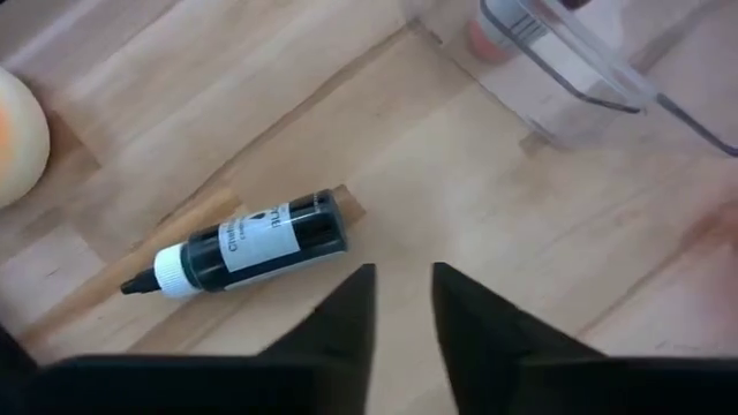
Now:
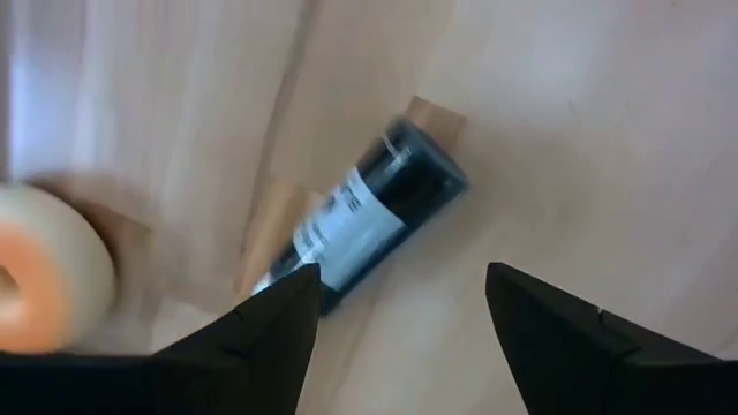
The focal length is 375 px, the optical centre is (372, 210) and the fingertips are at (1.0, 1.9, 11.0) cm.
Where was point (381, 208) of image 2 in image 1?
[291, 233]
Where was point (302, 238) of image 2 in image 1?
[227, 229]
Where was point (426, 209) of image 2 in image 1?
[317, 249]
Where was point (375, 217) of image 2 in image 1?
[284, 237]
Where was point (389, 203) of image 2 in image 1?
[298, 233]
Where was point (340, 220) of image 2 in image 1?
[261, 229]
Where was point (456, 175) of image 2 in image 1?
[344, 239]
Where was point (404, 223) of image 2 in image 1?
[300, 250]
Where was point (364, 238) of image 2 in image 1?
[271, 246]
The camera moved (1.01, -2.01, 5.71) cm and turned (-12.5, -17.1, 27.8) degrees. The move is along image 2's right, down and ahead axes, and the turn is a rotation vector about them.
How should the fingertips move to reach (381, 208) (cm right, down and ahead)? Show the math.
Same point in image 1: (291, 233)
Lens distortion: small
Corrected for the turn = (291, 233) rotated by (12.5, 17.1, -27.8) degrees = (400, 162)
Parallax in y = 162 - 208 = -46 px
Pixels from centre = 162 - 210 = -48 px
Depth = (focal length × move down - pixels from centre × move ahead) / parallax = (375 × (-2.01) - (-48) × 5.71) / (-46) = (-753.75 - (-274.08)) / (-46) = -479.67 / (-46) = 10.4 cm
Right of the camera = (x - centre x) × depth / focal length = (381 - 372) × 10.4 / 375 = 0.2 cm
Down from the camera = (y - centre y) × depth / focal length = (208 - 210) × 10.4 / 375 = -0.1 cm
From the fingertips = (right, down, depth) - fingertips = (0.2, -0.1, 10.4) - (1.0, 1.9, 11.0) = (-0.8, -2.0, -0.6) cm
Would the fingertips close on that exact spot? no
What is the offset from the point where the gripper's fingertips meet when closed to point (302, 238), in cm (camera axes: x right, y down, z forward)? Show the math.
Same point in image 1: (227, 229)
Lens distortion: small
Corrected for the turn = (227, 229) rotated by (12.5, 17.1, -27.8) degrees = (347, 186)
Parallax in y = 186 - 238 = -52 px
Pixels from centre = 186 - 210 = -24 px
Depth = (focal length × move down - pixels from centre × move ahead) / parallax = (375 × (-2.01) - (-24) × 5.71) / (-52) = (-753.75 - (-137.04)) / (-52) = -616.71 / (-52) = 11.9 cm
Right of the camera = (x - centre x) × depth / focal length = (302 - 372) × 11.9 / 375 = -2.2 cm
Down from the camera = (y - centre y) × depth / focal length = (238 - 210) × 11.9 / 375 = 0.9 cm
From the fingertips = (right, down, depth) - fingertips = (-2.2, 0.9, 11.9) - (1.0, 1.9, 11.0) = (-3.2, -1.0, 0.9) cm
Would the fingertips close on that exact spot? maybe
